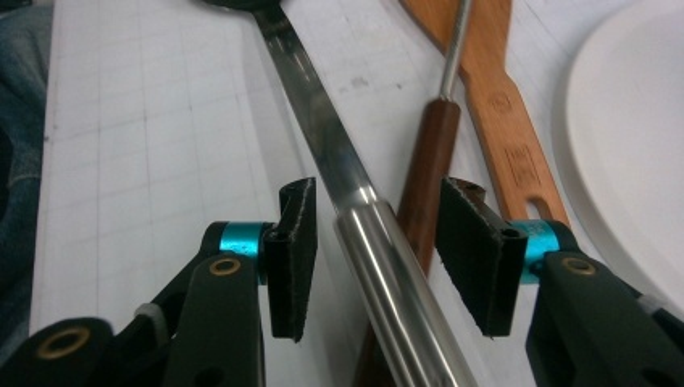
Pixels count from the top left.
the point at (331, 52) depth value:
19.3 cm
the point at (465, 329) / the point at (396, 60) distance:
13.7 cm
the point at (396, 60) observed depth:
18.9 cm
